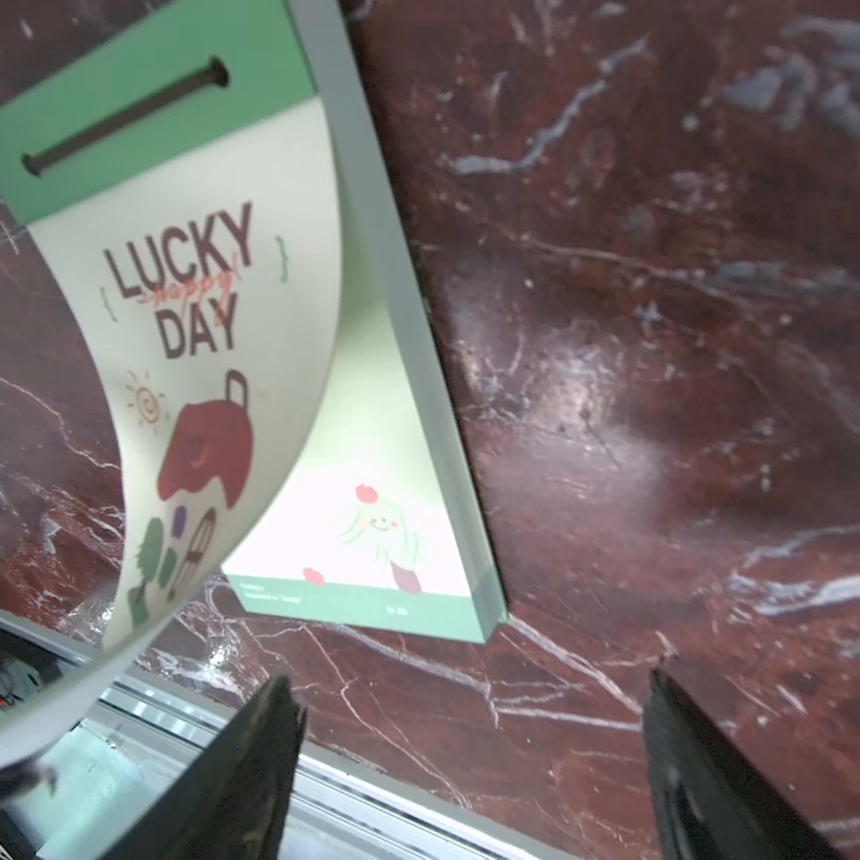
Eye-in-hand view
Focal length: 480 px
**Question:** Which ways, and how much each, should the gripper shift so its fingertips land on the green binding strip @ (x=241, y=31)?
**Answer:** left 3.8 centimetres, up 10.6 centimetres, forward 3.5 centimetres

